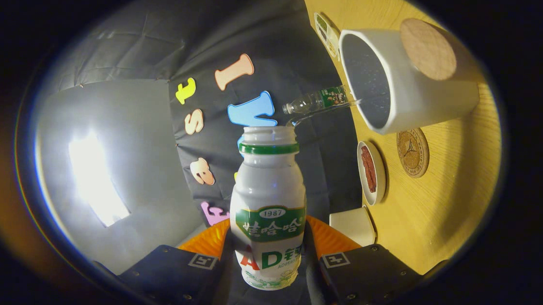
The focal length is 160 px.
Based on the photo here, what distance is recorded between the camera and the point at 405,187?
0.636 feet

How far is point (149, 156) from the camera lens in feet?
3.97

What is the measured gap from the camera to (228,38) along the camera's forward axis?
74.9cm

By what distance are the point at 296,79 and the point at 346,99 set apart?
18.54 inches

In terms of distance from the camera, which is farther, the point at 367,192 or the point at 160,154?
the point at 160,154

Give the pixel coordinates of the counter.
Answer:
[441,205]

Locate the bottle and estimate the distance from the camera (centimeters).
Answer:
(268, 201), 8.7 centimeters

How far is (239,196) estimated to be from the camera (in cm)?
9.3

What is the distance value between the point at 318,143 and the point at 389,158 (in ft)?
1.45

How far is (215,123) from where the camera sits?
0.95m

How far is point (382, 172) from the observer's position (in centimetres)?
27.6

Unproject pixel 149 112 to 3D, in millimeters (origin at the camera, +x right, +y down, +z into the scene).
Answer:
(-1252, -479, 1221)

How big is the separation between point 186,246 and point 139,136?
1.63 metres

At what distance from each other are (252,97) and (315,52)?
44.1 cm

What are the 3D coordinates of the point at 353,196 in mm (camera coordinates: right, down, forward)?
(391, 242, 662)

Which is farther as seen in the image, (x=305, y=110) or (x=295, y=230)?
(x=305, y=110)

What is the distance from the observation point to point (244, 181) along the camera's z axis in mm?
94

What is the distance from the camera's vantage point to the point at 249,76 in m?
0.80

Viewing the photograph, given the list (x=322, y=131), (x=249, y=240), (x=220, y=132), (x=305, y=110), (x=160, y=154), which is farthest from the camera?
(x=160, y=154)
